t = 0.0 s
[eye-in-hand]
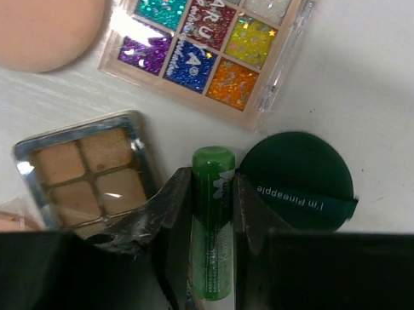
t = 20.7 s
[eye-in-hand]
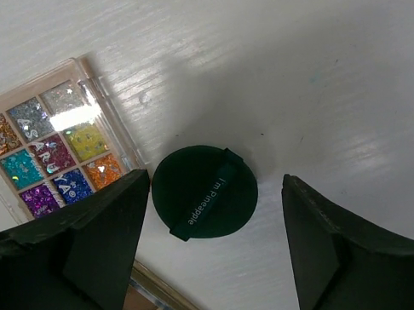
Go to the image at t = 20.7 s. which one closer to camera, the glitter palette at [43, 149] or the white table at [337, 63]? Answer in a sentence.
That's the white table.
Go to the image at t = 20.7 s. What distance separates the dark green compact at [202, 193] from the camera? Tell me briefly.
Roughly 161mm.
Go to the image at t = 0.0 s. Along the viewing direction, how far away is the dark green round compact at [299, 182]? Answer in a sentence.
It's 150mm away.
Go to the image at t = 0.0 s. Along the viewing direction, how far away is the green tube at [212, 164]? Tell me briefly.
134mm from the camera.
